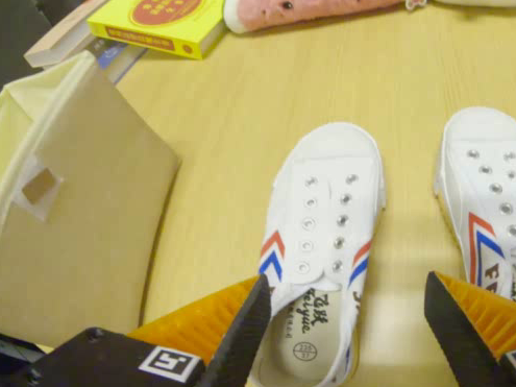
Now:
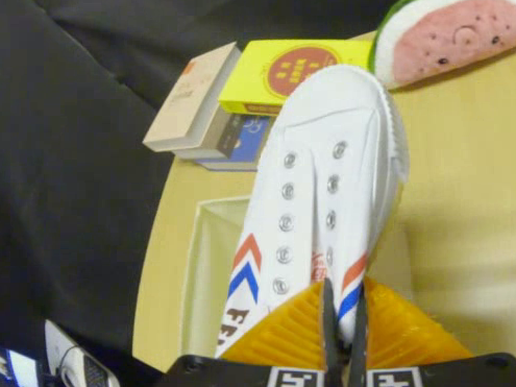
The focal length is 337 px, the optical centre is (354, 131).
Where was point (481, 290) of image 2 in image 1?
[205, 249]
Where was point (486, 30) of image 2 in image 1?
out of view
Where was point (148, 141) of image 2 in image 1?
[27, 55]
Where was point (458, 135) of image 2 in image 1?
[267, 80]
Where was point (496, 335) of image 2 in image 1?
hidden
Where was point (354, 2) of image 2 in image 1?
out of view
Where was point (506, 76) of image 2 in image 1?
[353, 34]
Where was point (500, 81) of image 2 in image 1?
[344, 38]
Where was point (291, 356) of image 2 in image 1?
on the gripper
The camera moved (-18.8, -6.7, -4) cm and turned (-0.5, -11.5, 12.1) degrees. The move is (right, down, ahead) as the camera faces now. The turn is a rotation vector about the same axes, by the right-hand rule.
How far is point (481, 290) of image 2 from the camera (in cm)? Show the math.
In image 1: (205, 249)
Lens distortion: too large to triangulate
Depth ≈ 31.2 cm
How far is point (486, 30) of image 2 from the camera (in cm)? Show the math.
In image 1: out of view, so can't triangulate
Depth ≈ 46.5 cm
